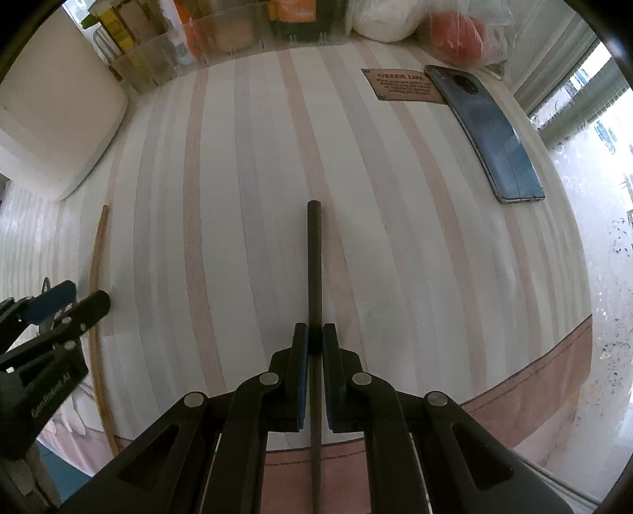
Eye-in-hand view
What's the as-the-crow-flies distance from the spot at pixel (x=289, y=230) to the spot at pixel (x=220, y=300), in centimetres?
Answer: 6.0 centimetres
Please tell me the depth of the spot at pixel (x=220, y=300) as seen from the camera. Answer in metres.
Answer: 0.140 metres
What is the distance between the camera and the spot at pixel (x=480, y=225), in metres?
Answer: 0.155 metres
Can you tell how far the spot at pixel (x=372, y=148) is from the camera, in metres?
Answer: 0.160 metres
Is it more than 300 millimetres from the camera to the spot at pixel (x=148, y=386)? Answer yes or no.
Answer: No
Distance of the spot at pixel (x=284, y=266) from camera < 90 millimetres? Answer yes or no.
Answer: No
